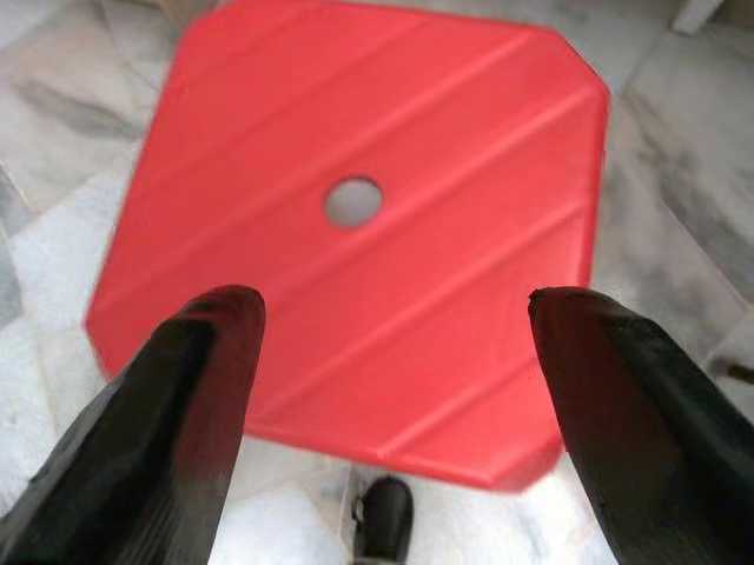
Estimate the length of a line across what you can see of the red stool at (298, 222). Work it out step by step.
Physical span: about 26.0 cm
Edges: (126, 194), (590, 271)
Span in the image = sqrt((590 - 126)^2 + (271 - 194)^2) = 470 px
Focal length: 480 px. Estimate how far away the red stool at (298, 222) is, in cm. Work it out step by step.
Distance = focal length * physical span / span in the image = 480 * 26.0 / 470 = 26.6 cm
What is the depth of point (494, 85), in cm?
27.3
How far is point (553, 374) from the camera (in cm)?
9.2
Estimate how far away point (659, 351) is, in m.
0.067
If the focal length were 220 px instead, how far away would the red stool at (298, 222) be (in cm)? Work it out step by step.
Distance = focal length * physical span / span in the image = 220 * 26.0 / 470 = 12.2 cm
